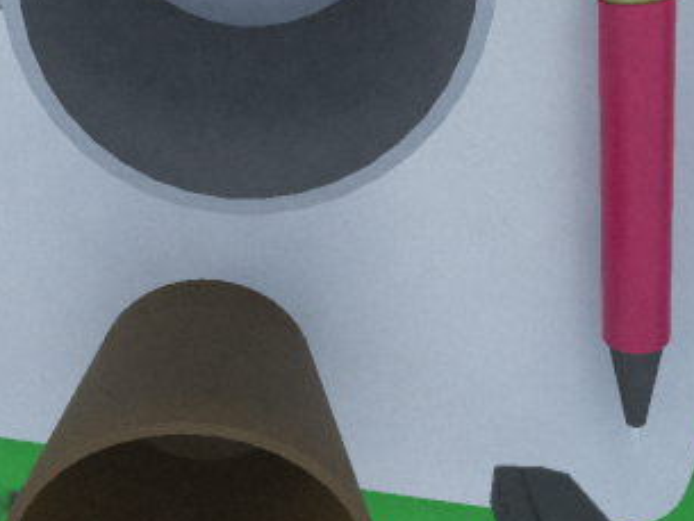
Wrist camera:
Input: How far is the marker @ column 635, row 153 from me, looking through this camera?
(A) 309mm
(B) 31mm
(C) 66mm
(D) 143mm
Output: (A)
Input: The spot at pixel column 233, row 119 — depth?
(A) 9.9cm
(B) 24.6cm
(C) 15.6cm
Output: (B)
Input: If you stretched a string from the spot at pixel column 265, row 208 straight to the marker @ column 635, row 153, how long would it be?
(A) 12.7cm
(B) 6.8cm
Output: (A)
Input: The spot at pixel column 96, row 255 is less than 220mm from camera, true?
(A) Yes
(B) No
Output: (B)
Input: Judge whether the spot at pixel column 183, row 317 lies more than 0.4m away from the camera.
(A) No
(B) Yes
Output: (A)
